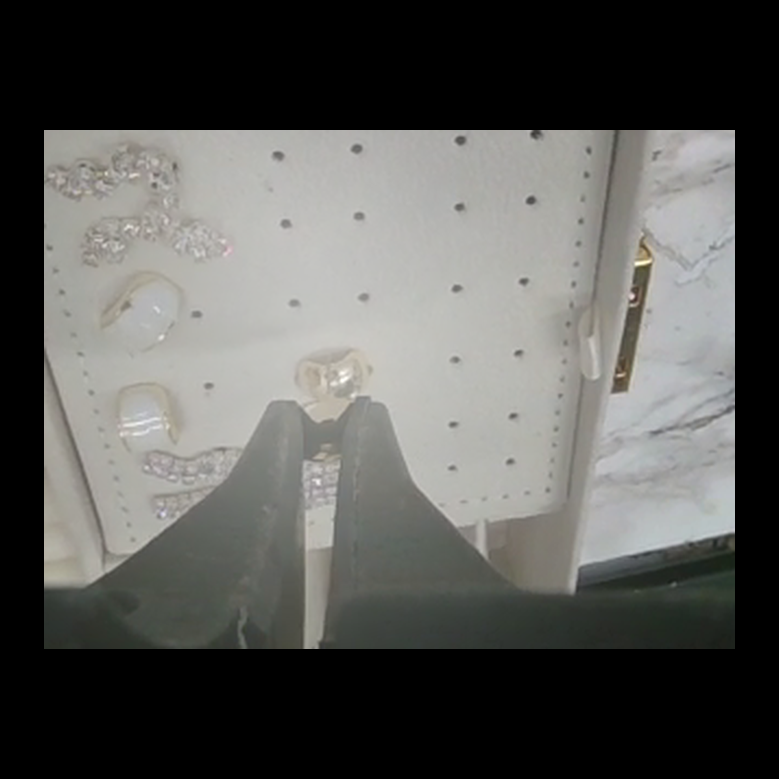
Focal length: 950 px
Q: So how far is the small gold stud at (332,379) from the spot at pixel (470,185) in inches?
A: 1.8
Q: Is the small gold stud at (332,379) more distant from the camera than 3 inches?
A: yep
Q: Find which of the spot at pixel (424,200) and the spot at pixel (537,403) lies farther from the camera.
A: spot at pixel (537,403)
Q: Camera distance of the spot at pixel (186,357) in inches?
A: 6.4
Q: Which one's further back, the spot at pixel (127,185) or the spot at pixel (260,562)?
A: spot at pixel (127,185)
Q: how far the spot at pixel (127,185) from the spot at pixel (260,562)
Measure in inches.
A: 3.0
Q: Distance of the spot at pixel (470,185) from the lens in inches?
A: 5.9
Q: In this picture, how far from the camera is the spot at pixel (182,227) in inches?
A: 5.7
